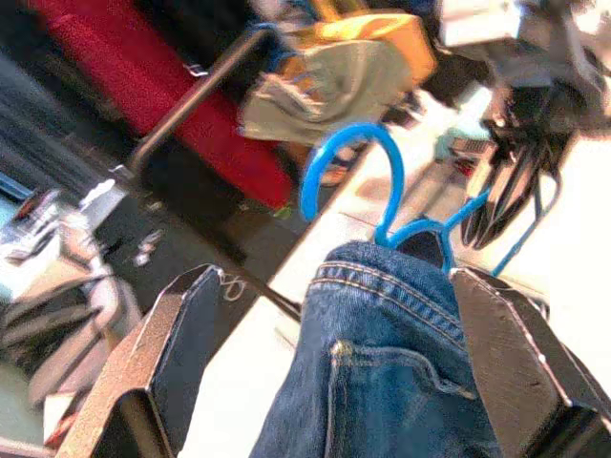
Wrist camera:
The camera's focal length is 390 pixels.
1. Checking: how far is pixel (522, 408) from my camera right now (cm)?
7.4 cm or so.
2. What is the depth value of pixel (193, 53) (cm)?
I'd estimate 89.3 cm.
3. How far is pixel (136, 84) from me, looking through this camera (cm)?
The camera is 76.4 cm from pixel (136, 84).
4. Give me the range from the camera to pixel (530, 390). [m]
Looks like 0.071 m.
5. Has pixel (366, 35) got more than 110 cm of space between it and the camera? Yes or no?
no
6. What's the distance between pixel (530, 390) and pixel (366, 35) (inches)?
About 30.1 in apart.
